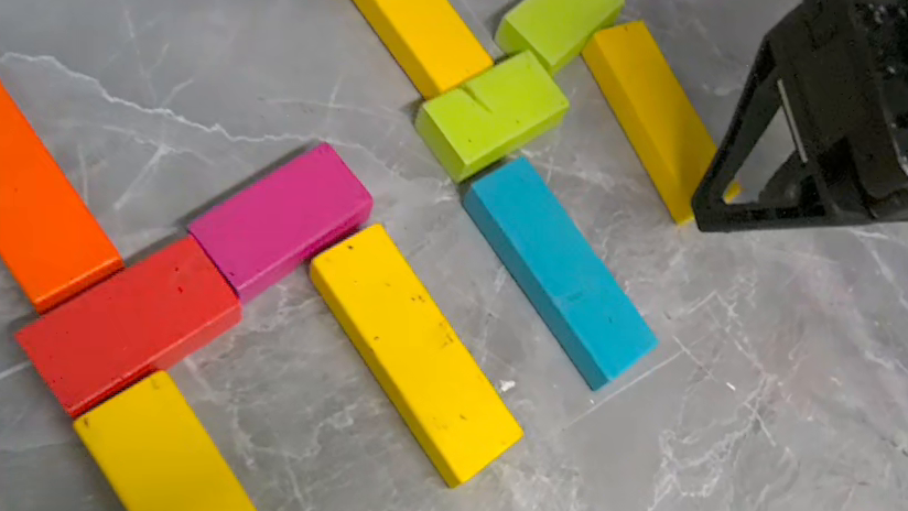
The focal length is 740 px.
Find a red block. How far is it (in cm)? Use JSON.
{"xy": [115, 335], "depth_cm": 23.1}
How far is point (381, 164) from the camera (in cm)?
29.5
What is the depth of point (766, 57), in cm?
26.1
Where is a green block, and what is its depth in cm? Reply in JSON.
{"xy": [577, 0], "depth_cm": 33.7}
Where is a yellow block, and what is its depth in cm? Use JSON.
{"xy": [423, 368], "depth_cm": 25.8}
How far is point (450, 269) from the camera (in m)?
0.29
